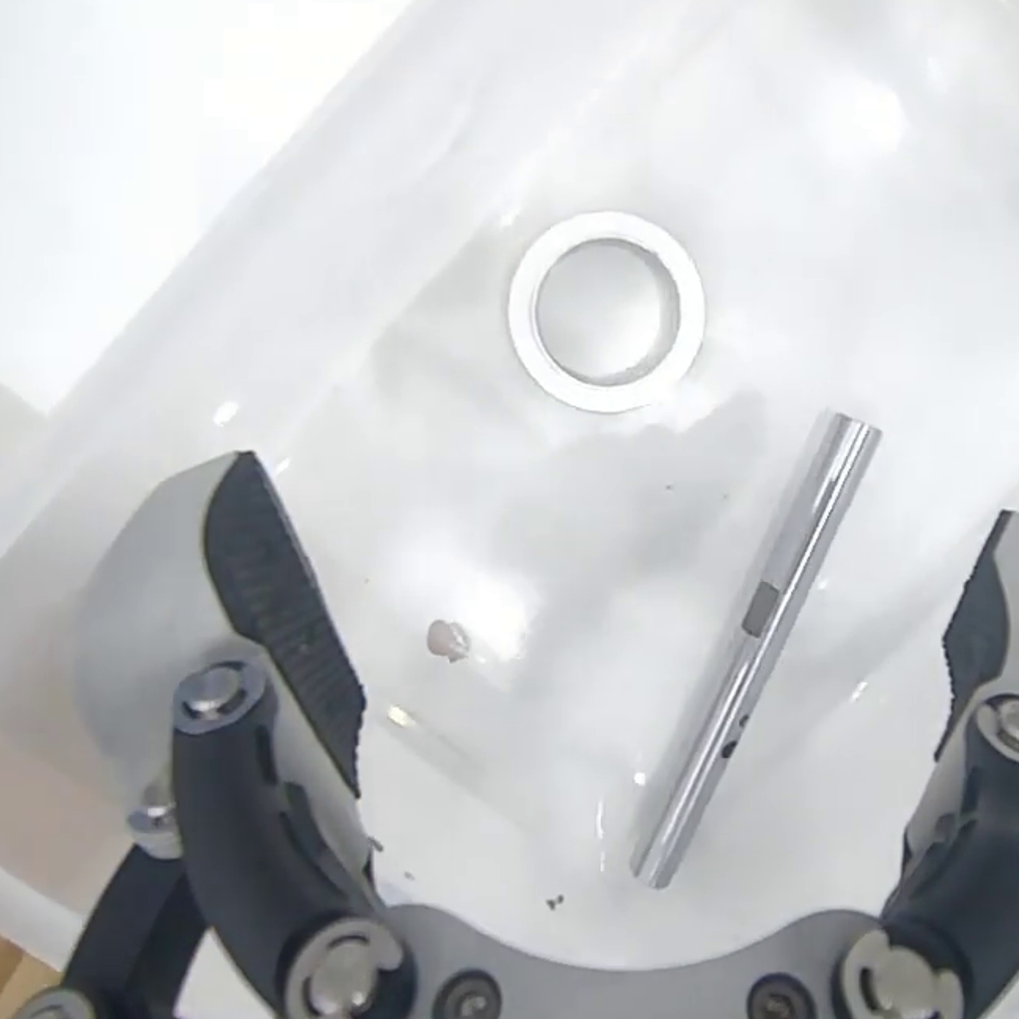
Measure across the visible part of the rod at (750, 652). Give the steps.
Actual span ≈ 15.7 cm
Endpoints: (646, 883), (856, 418)
Span in pixels = √((856 - 646)² + (883 - 418)²) = 510 px
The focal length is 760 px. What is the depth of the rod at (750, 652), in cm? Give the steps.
Depth = focal length × actual span / span in pixels = 760 × 15.7 / 510 = 23.4 cm
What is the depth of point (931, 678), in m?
0.236
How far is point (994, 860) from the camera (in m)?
0.073
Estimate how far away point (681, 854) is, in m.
0.235
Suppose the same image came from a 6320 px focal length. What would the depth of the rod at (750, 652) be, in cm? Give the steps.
Depth = focal length × actual span / span in pixels = 6320 × 15.7 / 510 = 194.6 cm
